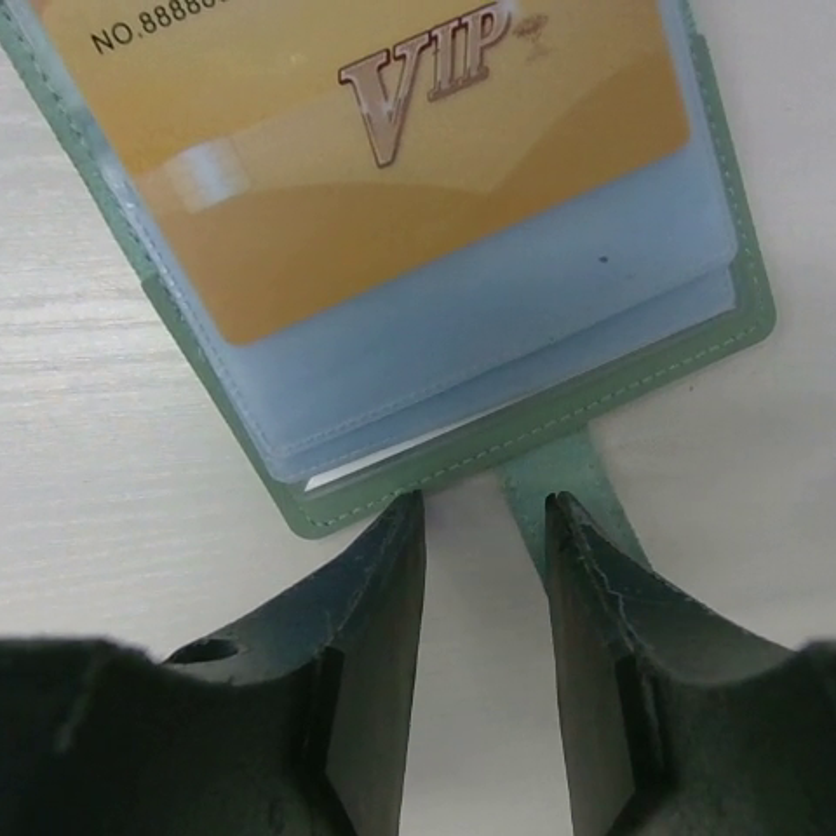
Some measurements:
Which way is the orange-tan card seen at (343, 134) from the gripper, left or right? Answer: Left.
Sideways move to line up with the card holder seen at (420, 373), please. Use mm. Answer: Left by 11 millimeters.
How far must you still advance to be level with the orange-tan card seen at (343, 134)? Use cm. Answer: ~2.7 centimeters.
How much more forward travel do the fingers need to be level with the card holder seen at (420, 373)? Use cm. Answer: ~0.9 centimeters.
